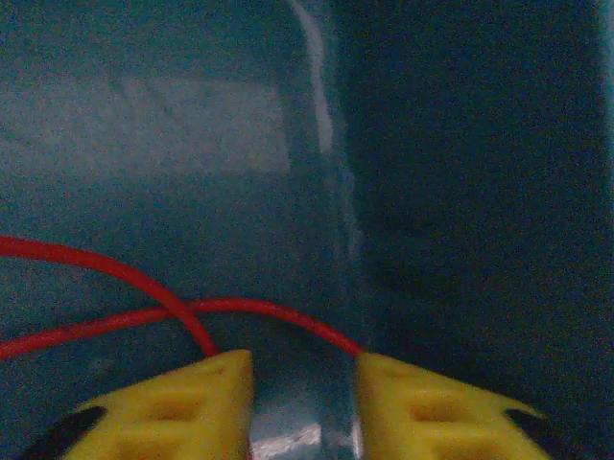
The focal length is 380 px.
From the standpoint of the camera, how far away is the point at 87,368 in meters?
0.088

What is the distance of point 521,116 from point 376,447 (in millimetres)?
64

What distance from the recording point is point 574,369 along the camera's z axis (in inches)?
2.47

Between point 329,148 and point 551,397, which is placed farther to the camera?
point 329,148

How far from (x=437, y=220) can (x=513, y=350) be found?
0.030 meters

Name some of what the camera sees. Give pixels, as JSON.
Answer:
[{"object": "crossed red cable", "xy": [134, 278]}]

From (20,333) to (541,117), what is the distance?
11.2 centimetres

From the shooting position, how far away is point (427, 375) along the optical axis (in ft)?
0.251

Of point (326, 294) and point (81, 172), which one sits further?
point (326, 294)

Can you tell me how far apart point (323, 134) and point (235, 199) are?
0.106 feet

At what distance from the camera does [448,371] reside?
0.088 meters

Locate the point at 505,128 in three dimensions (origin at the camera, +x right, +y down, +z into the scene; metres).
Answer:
(0.037, -0.019, 0.068)

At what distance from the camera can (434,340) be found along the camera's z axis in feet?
0.297

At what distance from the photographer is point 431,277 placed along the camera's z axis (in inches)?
3.49

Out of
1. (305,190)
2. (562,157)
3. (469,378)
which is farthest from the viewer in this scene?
(305,190)

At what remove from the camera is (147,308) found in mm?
91

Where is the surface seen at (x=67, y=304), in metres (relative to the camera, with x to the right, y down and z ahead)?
(-0.053, 0.016, 0.085)

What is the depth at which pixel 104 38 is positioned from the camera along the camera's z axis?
0.282ft
